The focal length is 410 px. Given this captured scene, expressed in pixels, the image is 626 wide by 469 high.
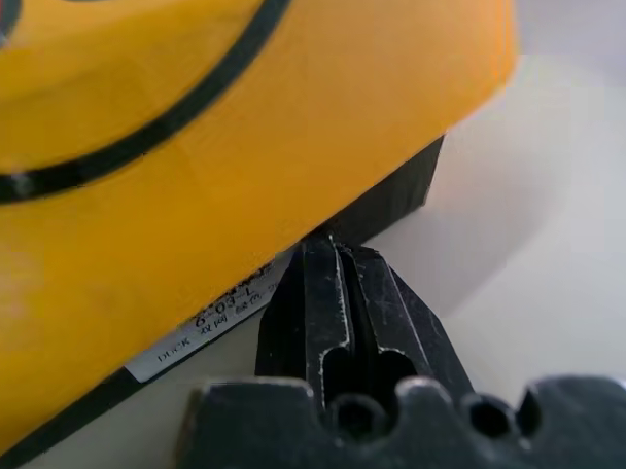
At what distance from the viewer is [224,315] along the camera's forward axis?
0.320 ft

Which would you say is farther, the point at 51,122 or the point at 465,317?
the point at 465,317

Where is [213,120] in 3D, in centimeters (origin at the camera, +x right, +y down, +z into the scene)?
(-1.5, -1.7, 6.0)

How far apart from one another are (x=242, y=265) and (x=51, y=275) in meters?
0.028

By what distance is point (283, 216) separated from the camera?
0.224 ft

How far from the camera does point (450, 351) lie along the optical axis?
0.063 m

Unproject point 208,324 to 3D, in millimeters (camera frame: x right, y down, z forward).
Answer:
(-25, 21, 96)

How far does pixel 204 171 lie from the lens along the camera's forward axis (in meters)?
0.062

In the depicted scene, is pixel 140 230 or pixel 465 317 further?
pixel 465 317

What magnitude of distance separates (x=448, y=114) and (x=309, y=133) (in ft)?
0.100

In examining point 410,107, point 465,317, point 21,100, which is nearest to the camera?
point 21,100

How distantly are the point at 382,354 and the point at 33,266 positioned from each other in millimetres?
53

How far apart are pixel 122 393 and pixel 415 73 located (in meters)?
0.097

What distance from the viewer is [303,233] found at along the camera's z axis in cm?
7.1

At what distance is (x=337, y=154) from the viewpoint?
7.0cm

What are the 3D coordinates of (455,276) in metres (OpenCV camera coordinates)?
(0.039, 0.011, 0.111)

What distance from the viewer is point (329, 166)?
2.75 inches

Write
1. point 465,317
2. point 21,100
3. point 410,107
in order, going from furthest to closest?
point 465,317
point 410,107
point 21,100

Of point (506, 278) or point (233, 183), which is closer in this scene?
point (233, 183)

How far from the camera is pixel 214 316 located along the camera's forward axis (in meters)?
0.096

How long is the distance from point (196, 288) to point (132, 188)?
0.061 feet

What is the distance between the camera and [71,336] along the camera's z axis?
0.062 m
